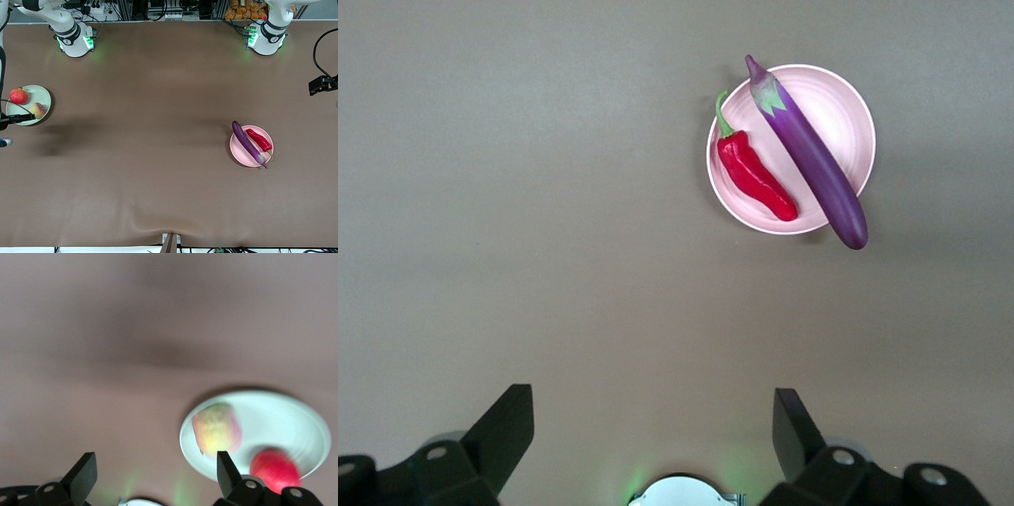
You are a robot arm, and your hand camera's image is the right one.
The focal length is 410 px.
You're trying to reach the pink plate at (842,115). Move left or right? right
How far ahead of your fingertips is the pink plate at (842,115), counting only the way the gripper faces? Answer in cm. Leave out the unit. 34.0
